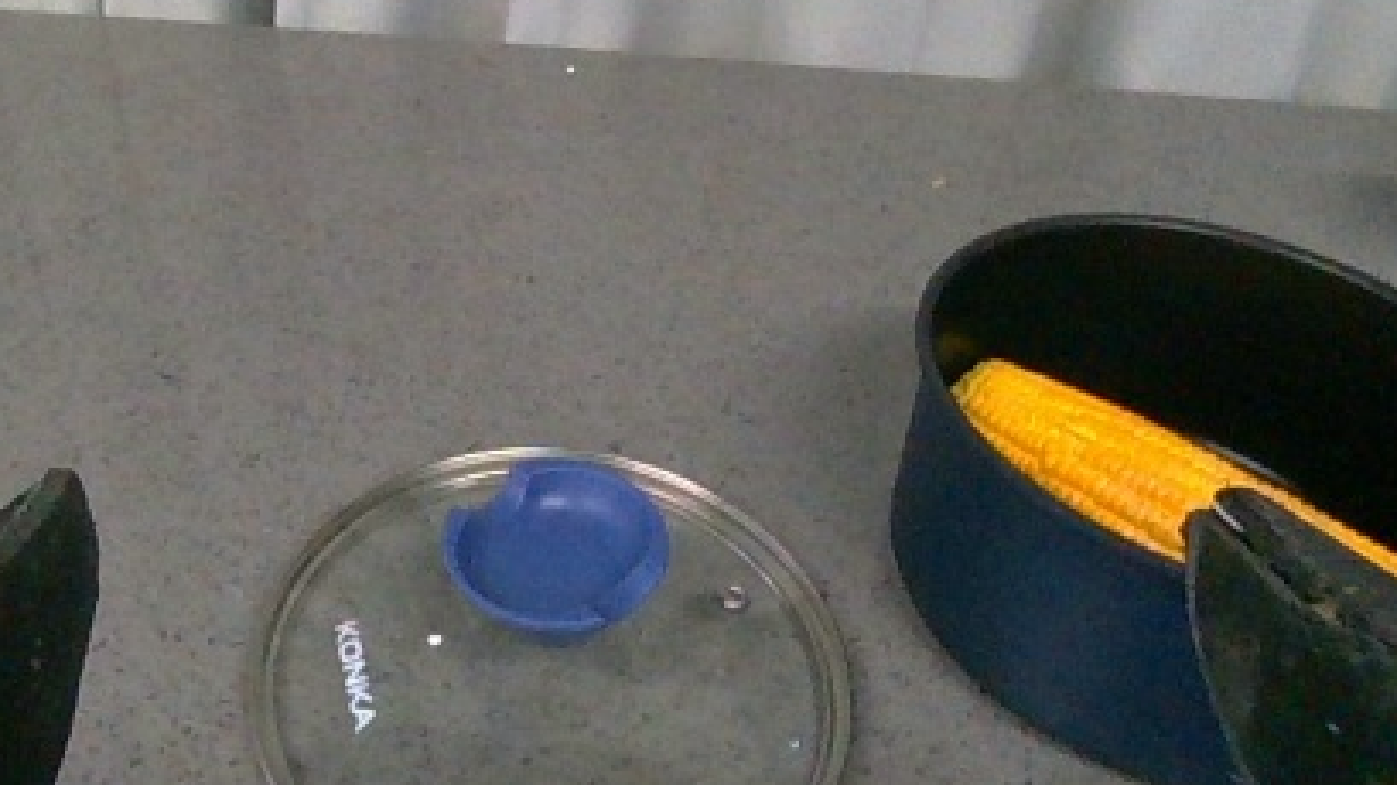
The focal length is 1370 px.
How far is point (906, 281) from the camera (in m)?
0.56
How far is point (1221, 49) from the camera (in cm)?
70.3
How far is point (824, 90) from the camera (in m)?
0.72
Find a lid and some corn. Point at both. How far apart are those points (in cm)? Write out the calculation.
Lid: at (548, 708), depth ~ 37.8 cm
Corn: at (1132, 476), depth ~ 37.3 cm
Offset across the image ~ 17.3 cm
Depth offset = 37.8 - 37.3 = 0.5 cm
Distance = sqrt(offset across the image**2 + depth offset**2) = sqrt(17.3**2 + 0.5**2) = 17.3 cm
